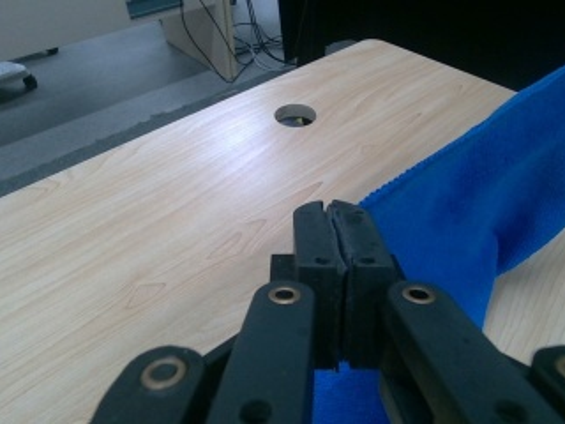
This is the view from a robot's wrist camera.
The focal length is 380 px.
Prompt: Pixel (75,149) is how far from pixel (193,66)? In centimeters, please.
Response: Best guess: 70 cm.

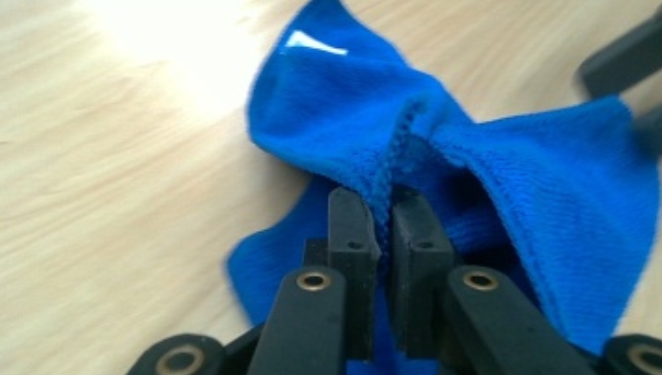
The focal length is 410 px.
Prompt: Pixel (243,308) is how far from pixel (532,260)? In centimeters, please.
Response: Best guess: 11 cm.

